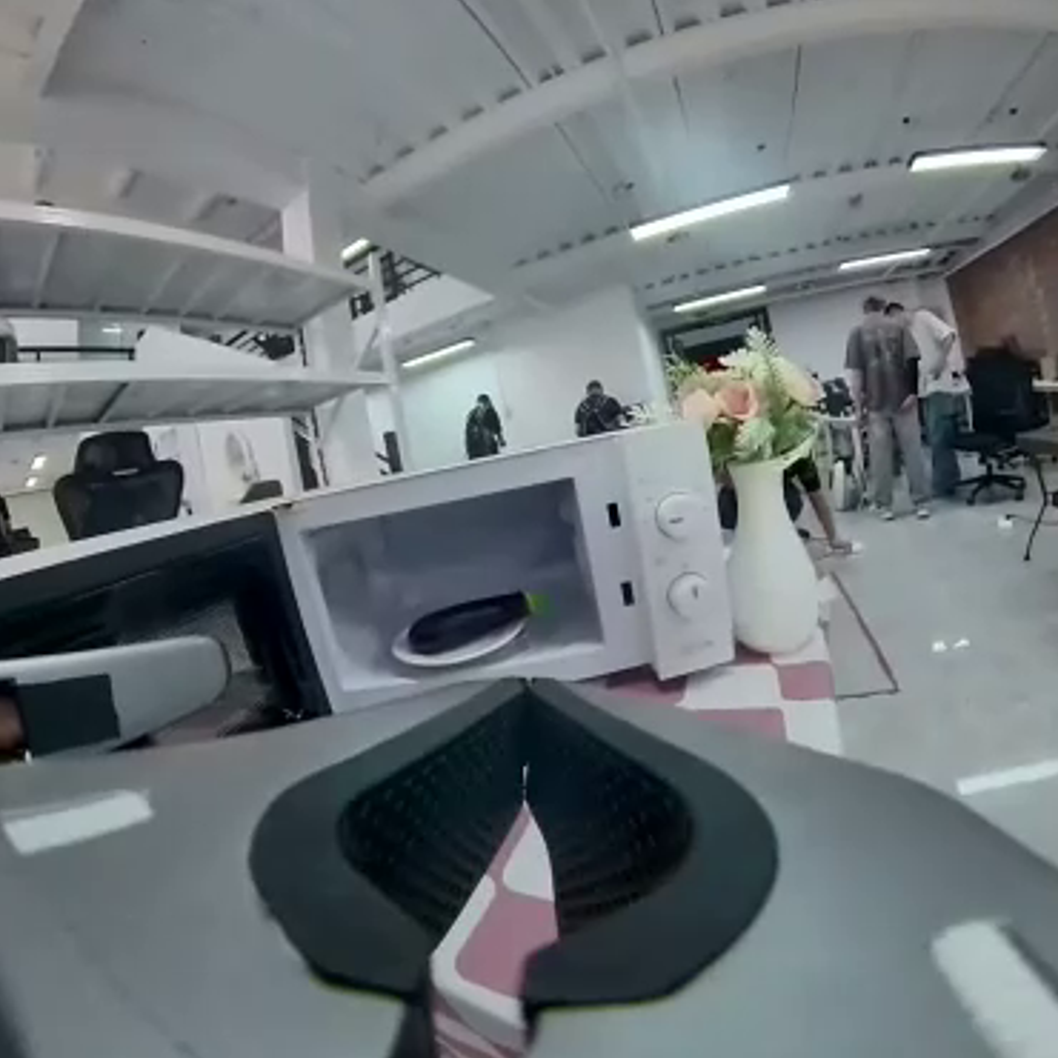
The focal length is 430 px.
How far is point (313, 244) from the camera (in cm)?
192.1
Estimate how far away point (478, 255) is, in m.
3.640
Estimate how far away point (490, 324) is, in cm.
489.4
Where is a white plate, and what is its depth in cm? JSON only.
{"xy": [401, 653], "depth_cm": 42.4}
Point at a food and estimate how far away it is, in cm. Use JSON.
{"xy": [473, 616], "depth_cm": 44.2}
